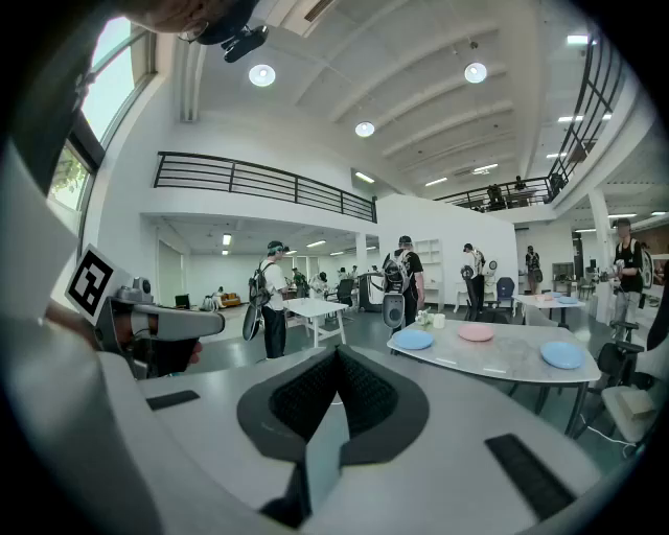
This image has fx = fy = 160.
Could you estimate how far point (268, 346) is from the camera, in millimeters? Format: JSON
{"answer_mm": 1839}
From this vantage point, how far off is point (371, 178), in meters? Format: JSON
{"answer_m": 6.09}
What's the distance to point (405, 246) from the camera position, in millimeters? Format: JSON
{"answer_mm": 2081}
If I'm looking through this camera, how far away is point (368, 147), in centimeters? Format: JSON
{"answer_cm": 538}
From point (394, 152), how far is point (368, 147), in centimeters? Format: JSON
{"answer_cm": 110}
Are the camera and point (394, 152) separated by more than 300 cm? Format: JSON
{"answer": true}
